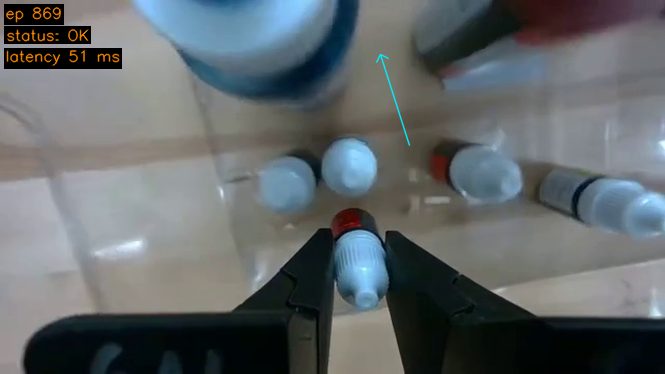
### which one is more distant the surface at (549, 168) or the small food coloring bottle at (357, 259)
surface at (549, 168)

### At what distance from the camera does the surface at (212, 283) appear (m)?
0.154

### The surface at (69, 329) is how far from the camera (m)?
0.034

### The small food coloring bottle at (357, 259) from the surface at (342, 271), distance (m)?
0.005

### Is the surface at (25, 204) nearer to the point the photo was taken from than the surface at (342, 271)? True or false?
False.

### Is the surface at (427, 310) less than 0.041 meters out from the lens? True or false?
False.

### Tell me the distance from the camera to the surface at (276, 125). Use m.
0.140

